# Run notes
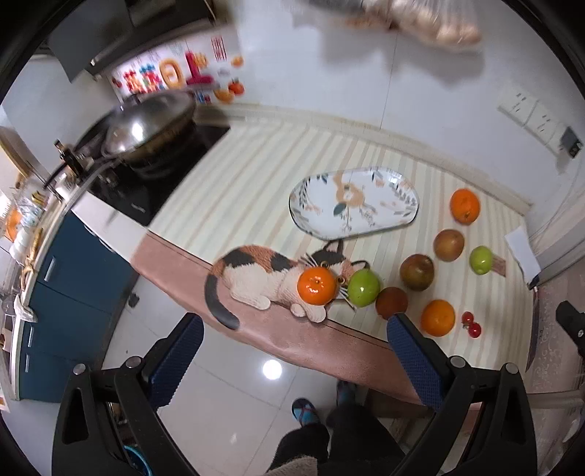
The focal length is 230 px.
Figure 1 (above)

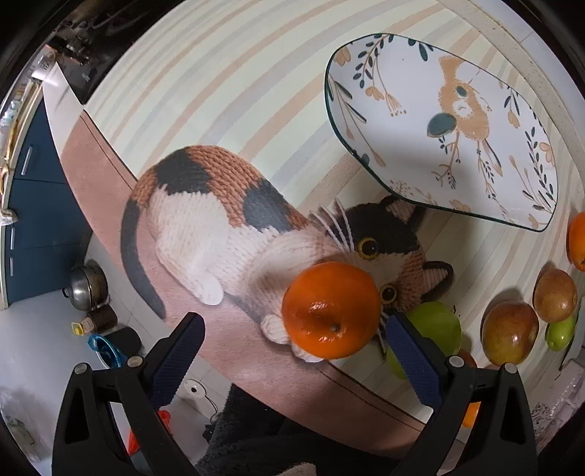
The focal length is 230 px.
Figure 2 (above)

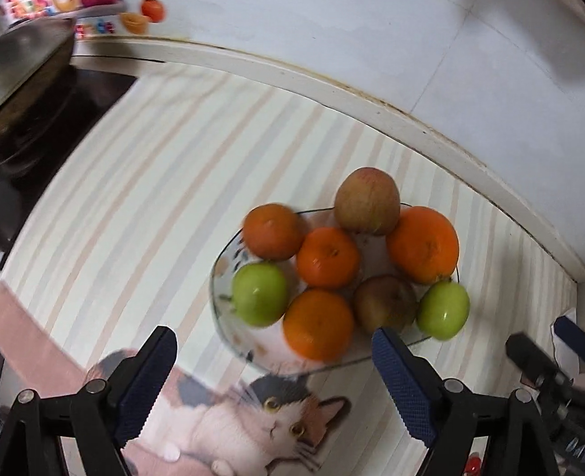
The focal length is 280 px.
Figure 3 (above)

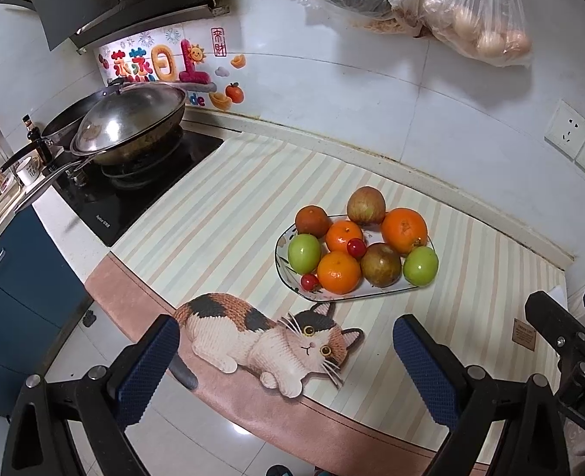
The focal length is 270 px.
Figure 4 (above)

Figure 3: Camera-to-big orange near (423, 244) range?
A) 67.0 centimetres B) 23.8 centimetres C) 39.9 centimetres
B
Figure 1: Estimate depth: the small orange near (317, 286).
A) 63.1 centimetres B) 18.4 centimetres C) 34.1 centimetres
C
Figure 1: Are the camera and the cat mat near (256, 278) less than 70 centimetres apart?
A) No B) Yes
B
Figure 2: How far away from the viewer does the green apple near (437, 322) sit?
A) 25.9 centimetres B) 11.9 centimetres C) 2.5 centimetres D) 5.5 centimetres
B
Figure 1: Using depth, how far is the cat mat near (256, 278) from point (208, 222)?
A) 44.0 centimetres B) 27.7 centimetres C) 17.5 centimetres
C
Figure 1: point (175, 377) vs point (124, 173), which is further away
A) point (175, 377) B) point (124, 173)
B
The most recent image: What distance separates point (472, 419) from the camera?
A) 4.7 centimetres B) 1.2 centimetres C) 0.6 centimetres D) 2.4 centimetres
A
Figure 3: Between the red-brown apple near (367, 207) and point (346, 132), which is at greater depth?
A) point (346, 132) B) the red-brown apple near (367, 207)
A
